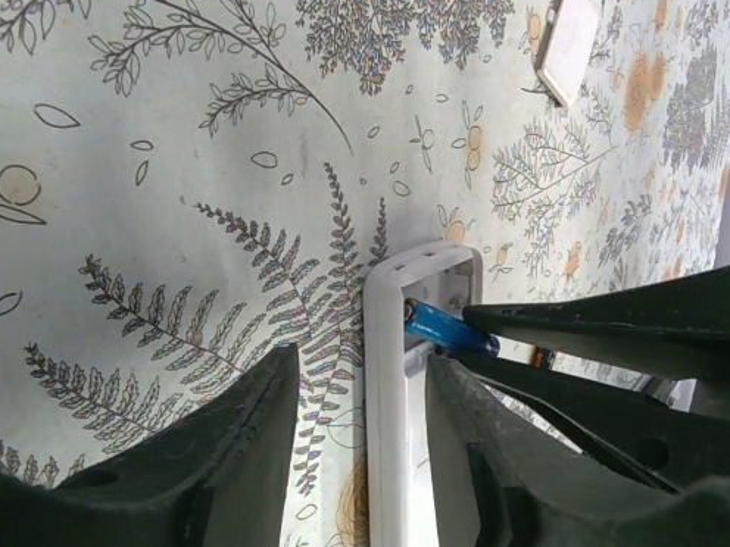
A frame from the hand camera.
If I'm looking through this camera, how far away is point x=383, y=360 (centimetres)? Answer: I'd say 19.6 centimetres.
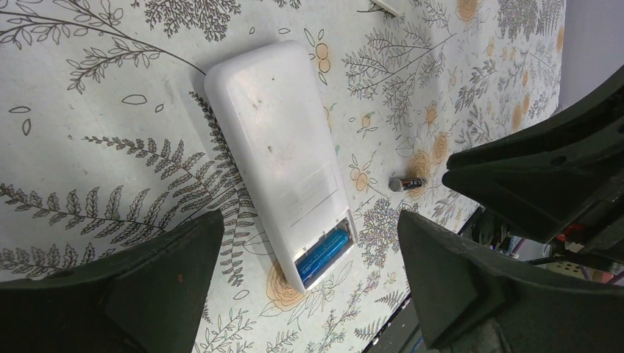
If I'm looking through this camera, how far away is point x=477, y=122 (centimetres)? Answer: I'd say 34.7 centimetres.
